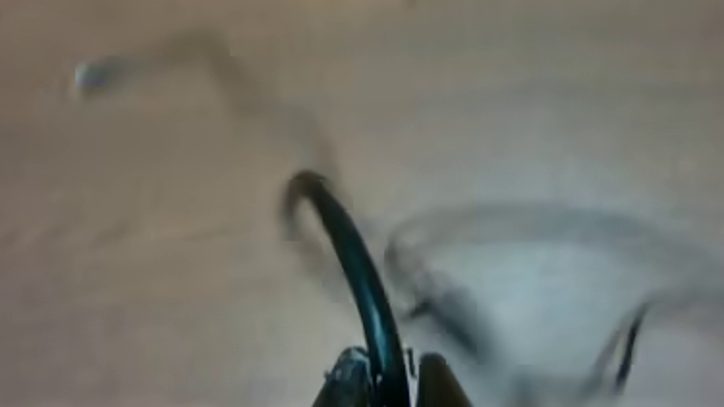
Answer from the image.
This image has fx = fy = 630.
**Compute the depth of the point at (450, 54) in camera coordinates. Reply in plain English.**
Roughly 456 mm from the viewpoint.

**Find the distance between the point at (64, 29) and the camera. Reply in plain English.**
Looks like 530 mm.

**Need depth of the point at (151, 112) from the camera. Reply in plain English.**
I'd estimate 489 mm.

**Report the point-to-point distance between the point at (643, 41) and the point at (151, 112). Reply in plain English.**
Close to 372 mm.

**So how far away from us is the point at (122, 402) in this picture? Reply in plain English.**
429 mm or so.

